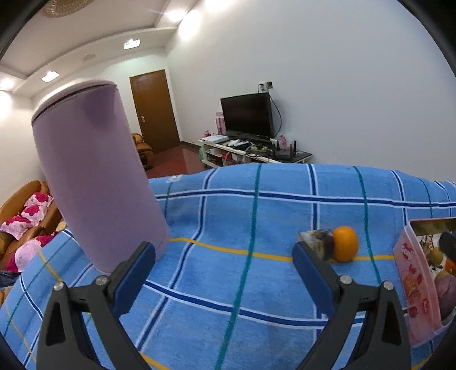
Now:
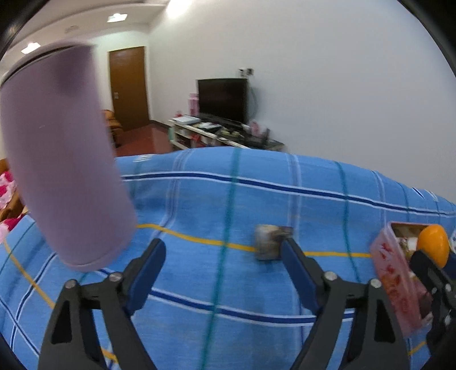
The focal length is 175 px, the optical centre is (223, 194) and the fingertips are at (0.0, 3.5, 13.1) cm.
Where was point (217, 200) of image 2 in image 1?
[242, 213]
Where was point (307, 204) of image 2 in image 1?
[326, 211]
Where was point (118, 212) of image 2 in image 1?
[152, 227]
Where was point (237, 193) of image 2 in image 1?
[260, 206]
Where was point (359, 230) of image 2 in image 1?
[380, 232]
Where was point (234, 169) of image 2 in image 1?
[256, 183]
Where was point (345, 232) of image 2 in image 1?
[366, 235]
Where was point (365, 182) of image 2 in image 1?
[384, 183]
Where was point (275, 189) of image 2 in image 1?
[294, 200]
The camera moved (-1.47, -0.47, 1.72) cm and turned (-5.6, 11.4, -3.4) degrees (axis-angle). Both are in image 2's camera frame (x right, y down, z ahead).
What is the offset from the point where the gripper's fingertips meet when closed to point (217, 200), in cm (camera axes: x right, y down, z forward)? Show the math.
Same point in image 1: (242, 213)
Lens distortion: too large to triangulate
Depth by eye ≈ 20.8 cm
Right of the camera = (x − centre x) × depth ÷ focal length = (217 − 223) × 20.8 ÷ 175 = -0.7 cm
Down from the camera = (y − centre y) × depth ÷ focal length = (200 − 194) × 20.8 ÷ 175 = 0.7 cm
From the fingertips = (right, down, depth) − fingertips = (-0.7, 0.7, 20.8) − (0.0, 3.5, 13.1) = (-0.7, -2.8, 7.7) cm
Is that point where the fingertips would close? no
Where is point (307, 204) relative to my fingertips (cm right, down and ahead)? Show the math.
Same point in image 1: (326, 211)
Lens distortion: too large to triangulate
Depth by eye ≈ 19.9 cm
Right of the camera ≈ 10.4 cm
Down from the camera ≈ 1.2 cm
From the fingertips = (right, down, depth) − fingertips = (10.4, 1.2, 19.9) − (0.0, 3.5, 13.1) = (10.4, -2.3, 6.8) cm
Is that point where the fingertips would close? no
